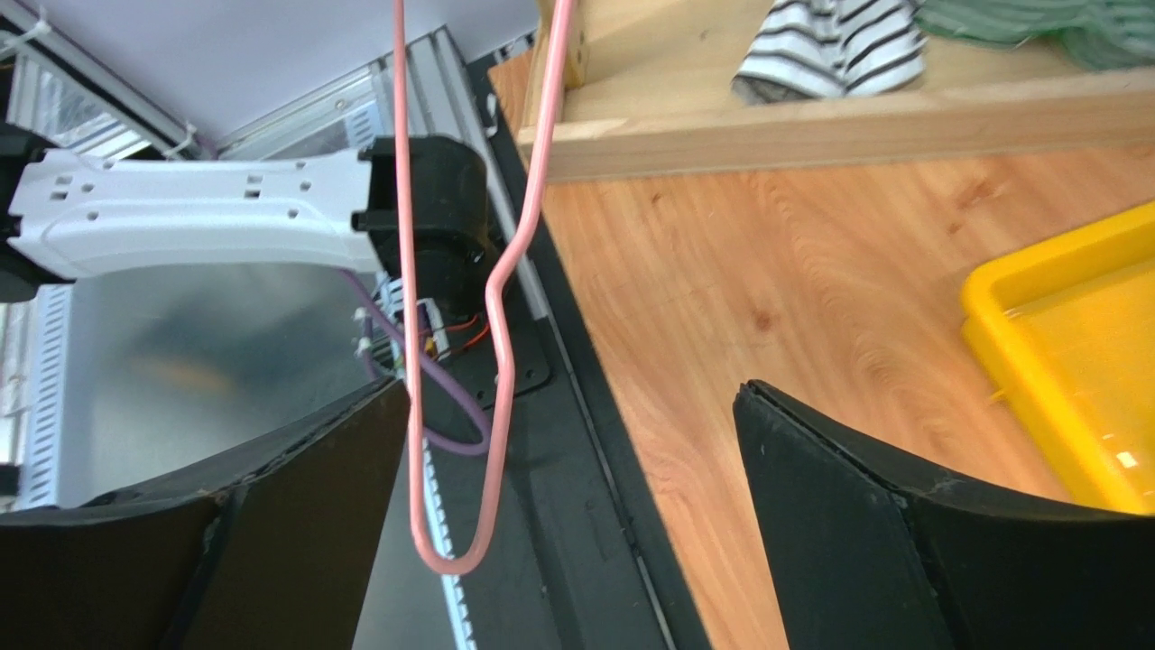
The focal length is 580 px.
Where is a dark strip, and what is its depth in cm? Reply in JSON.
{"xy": [904, 60], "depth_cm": 41.3}
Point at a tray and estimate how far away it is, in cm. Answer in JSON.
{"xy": [1060, 299], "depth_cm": 35.6}
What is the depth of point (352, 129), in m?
0.584
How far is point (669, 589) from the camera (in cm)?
36.0
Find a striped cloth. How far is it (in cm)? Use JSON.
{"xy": [836, 48], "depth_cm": 41.5}
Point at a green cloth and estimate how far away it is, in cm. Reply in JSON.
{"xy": [1101, 28], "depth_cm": 38.3}
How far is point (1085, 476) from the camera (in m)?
0.282
